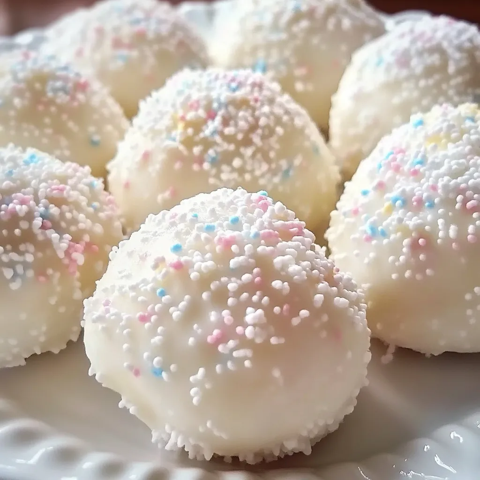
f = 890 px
the round cookie @ [228, 330] observed depth - 12.0 centimeters
3D distance between pixel [74, 268] and the round cookie @ [228, 330] - 3.4 centimeters
pixel [61, 291] z distance from camera - 14.0 centimeters
pixel [193, 275] distance to camera - 12.3 centimeters
distance camera to pixel [74, 268] - 14.2 centimeters
pixel [6, 352] depth value - 13.8 centimeters
